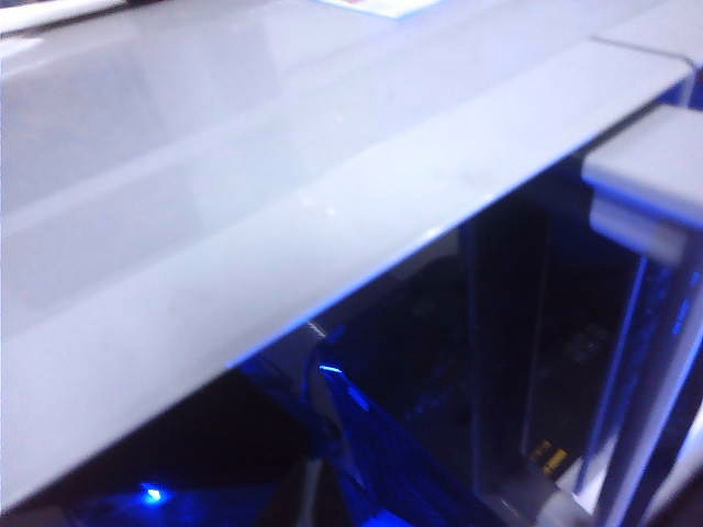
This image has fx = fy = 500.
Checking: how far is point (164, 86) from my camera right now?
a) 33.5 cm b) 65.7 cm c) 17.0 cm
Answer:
c
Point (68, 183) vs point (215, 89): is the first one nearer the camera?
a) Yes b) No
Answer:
a
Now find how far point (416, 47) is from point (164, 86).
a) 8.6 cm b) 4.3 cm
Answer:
a
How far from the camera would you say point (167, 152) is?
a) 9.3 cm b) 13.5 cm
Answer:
b
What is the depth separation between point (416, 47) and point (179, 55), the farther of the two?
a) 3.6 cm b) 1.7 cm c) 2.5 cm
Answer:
a
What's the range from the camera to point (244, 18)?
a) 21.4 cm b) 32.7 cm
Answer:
a
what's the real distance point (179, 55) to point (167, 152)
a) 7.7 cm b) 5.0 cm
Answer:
a
